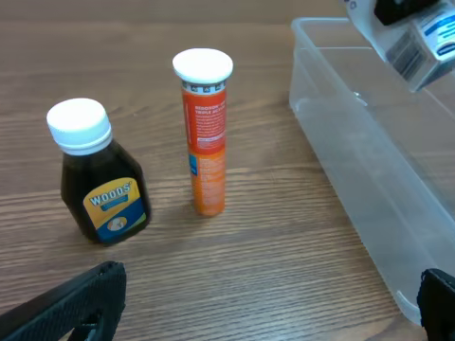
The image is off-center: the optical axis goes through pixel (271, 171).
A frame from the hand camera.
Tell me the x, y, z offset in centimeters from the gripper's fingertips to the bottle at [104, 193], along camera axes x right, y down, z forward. -10.7, -1.9, 10.3
